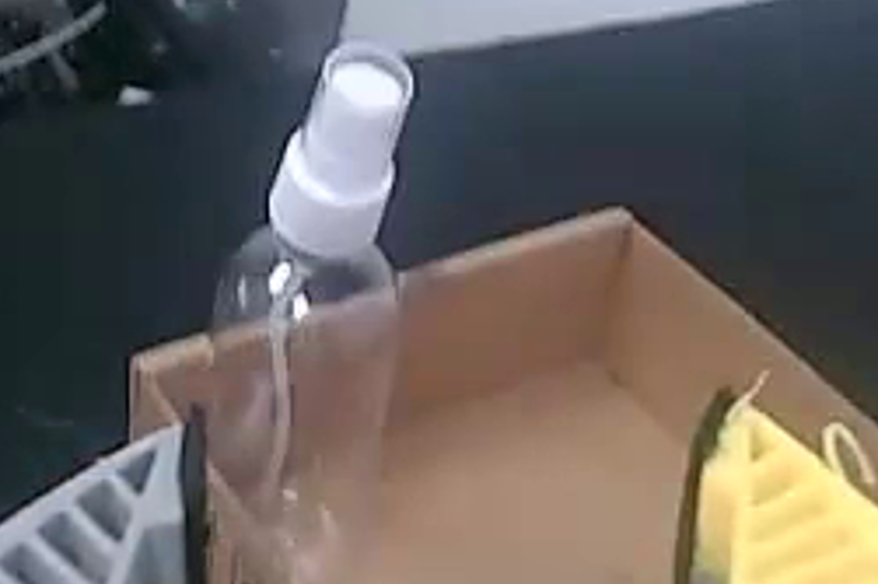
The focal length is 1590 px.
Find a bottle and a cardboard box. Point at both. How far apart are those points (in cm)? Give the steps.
Bottle: pixel (306, 298), depth ≈ 34.4 cm
Cardboard box: pixel (568, 351), depth ≈ 46.3 cm
Gap across the image ≈ 7.6 cm
Depth gap = 46.3 − 34.4 = 11.9 cm
Straight-line distance = √(gap across the image² + depth gap²) = √(7.6² + 11.9²) = 14.1 cm
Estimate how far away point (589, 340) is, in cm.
46.7
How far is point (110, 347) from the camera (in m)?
0.456
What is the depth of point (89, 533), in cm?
11.0
